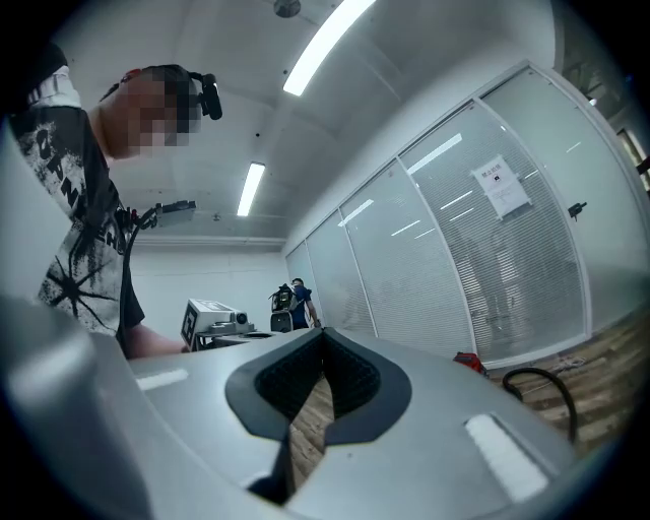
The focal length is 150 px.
Question: Note to self: check how much farther pixel (279,255) is from the camera than pixel (399,153).
Answer: approximately 7.8 ft

Question: How much depth separates pixel (430,333) from pixel (189,248)?
Answer: approximately 4.9 ft

Question: Does pixel (350,146) lie beyond 3 ft of the camera? (yes/no)
Answer: yes

Question: Which is closer to the camera if you compare pixel (244,192) and pixel (458,236)?
Answer: pixel (458,236)

